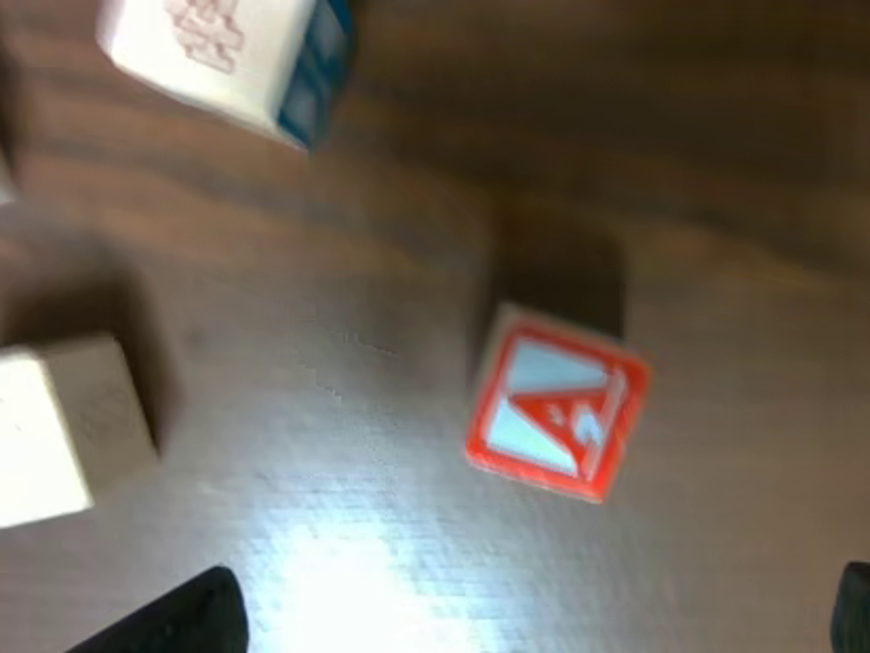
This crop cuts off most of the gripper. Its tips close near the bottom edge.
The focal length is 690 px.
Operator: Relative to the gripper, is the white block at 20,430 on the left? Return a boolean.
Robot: true
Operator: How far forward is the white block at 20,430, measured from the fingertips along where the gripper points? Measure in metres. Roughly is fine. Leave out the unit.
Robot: 0.04
